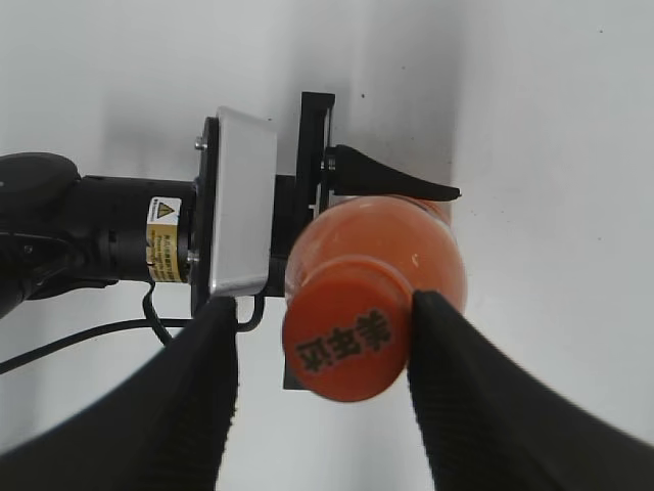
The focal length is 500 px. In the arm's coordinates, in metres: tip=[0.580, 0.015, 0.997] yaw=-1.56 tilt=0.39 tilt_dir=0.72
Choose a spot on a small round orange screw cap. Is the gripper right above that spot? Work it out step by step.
Small round orange screw cap: pixel (346, 343)
Spot straight below the gripper: (325, 334)
Gap right in the image: about 0.007 m
Gap up in the image: about 0.003 m
Image right, in the arm's axes = (cos(yaw), sin(yaw)) = (cos(-1.56), sin(-1.56)) = (0.011, -1.000)
Image up, in the arm's axes = (-sin(yaw), cos(yaw)) = (1.000, 0.011)
Move = gap right * image right + gap up * image up = 0.007 * (0.011, -1.000) + 0.003 * (1.000, 0.011) = (0.003, -0.007) m
Goal = tip + move = (0.580, 0.015) + (0.003, -0.007) = (0.583, 0.008) m
Distance to move = sqrt(0.003^2 + (-0.007)^2) = 0.008 m
Lined up (within 0.02 m)? 0.008 < 0.02, so yes
